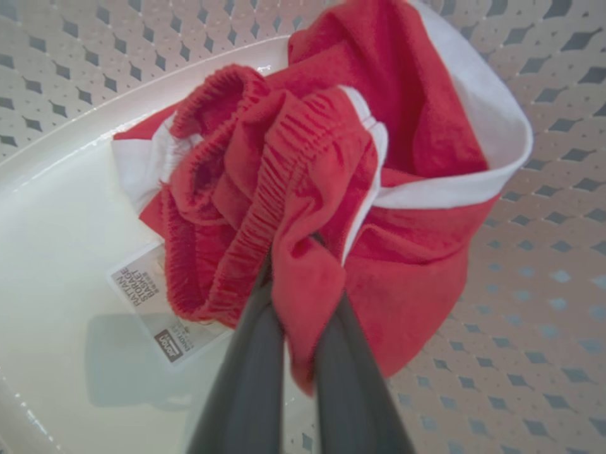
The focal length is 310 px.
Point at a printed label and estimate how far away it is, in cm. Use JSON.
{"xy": [187, 338], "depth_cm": 17.5}
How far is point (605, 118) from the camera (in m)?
0.09
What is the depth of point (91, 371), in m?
0.17
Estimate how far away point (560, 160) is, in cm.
11.1
